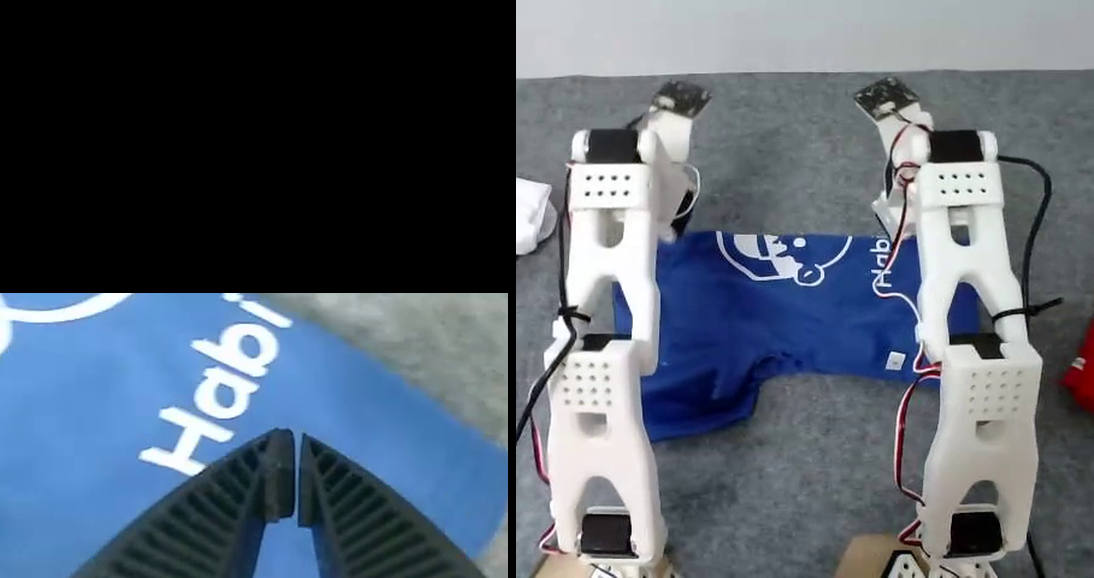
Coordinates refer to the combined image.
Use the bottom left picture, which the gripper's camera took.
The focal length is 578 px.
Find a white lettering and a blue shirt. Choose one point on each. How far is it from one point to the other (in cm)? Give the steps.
White lettering: at (213, 394), depth ≈ 16.6 cm
Blue shirt: at (66, 432), depth ≈ 16.4 cm
Offset in the image plane ≈ 4.2 cm
Depth offset = 16.6 − 16.4 = 0.2 cm
Distance = √(offset in the image plane² + depth offset²) = √(4.2² + 0.2²) = 4.2 cm
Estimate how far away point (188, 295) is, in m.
0.160
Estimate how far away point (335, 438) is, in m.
0.169
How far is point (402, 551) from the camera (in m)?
0.095
